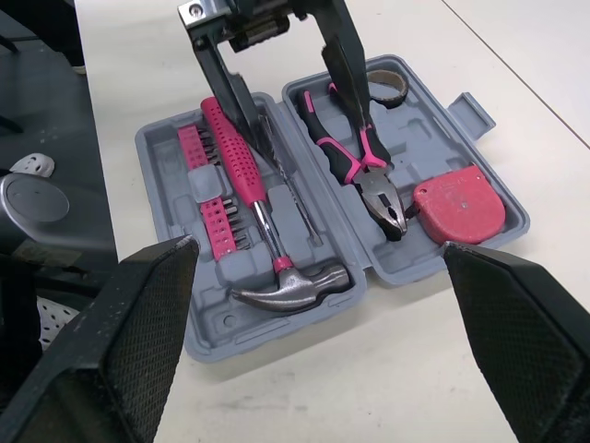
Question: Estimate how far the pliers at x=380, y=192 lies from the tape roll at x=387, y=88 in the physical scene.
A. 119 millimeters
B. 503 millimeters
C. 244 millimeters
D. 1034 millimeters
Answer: A

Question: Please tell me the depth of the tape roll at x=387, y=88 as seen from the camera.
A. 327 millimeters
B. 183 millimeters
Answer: A

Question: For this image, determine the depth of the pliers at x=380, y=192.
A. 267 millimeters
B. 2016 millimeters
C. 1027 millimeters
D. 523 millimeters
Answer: A

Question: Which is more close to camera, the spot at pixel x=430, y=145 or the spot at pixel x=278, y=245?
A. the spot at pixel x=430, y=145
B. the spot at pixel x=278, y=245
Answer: B

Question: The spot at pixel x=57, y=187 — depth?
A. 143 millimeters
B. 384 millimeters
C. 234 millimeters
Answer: B

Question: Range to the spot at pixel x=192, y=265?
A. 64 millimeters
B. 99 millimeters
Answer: B

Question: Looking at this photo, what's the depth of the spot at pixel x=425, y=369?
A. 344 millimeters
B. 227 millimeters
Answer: B

